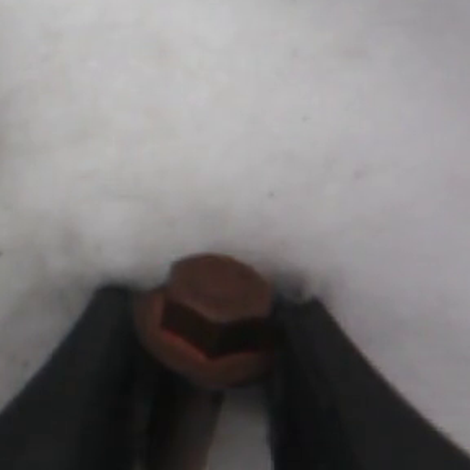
Jaw opening for the rusty bolt at pixel (203, 323)? In centimeters, please. Just the number.
1.7

Tell me the distance from the camera to the rusty bolt at pixel (203, 323). In centimeters, please. Just the number.
10.0

